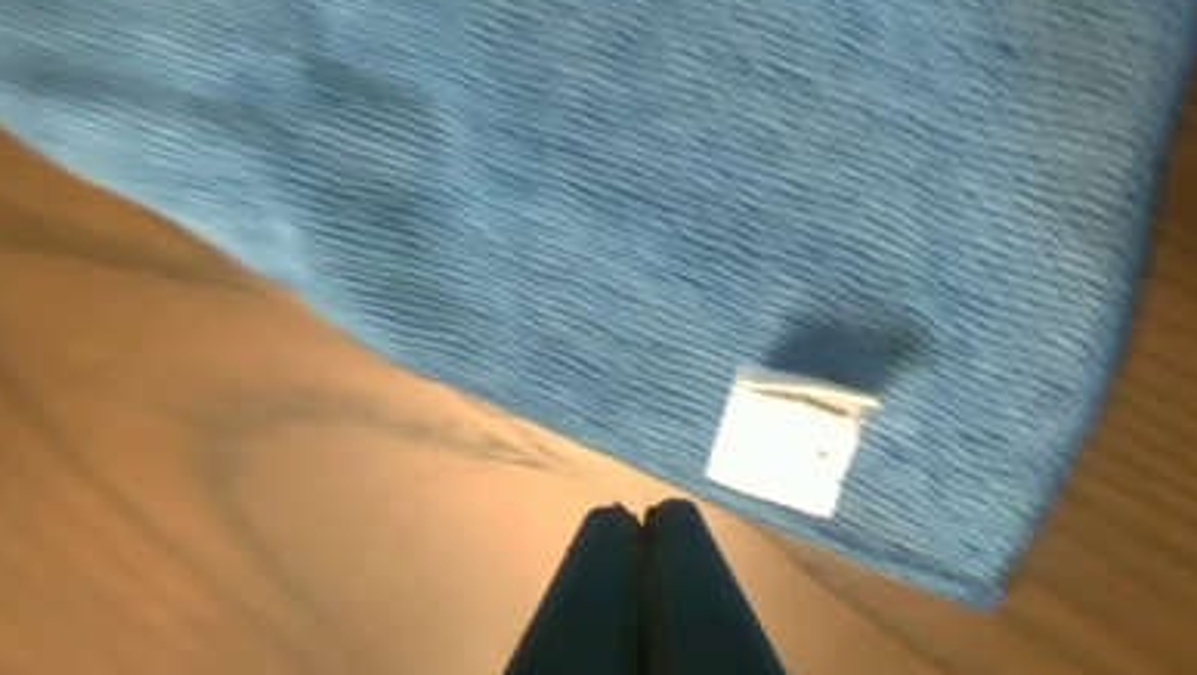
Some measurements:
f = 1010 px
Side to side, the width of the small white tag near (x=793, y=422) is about 2.3cm.
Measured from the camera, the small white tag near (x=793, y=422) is 17.4cm away.
